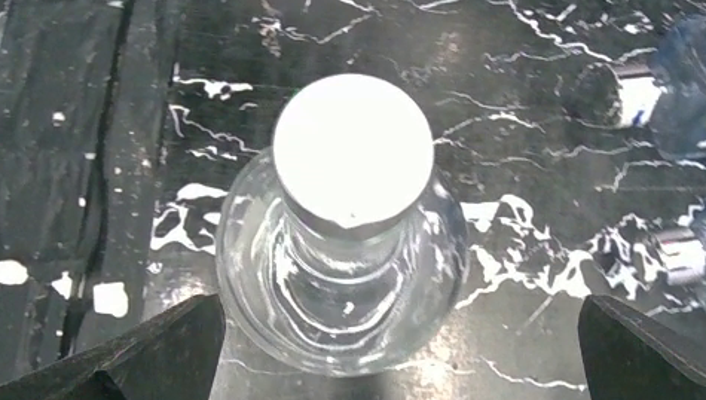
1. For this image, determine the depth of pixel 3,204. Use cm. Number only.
37.0
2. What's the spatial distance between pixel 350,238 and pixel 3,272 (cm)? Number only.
29.3
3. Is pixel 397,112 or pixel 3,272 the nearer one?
pixel 397,112
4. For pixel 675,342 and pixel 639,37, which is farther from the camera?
pixel 639,37
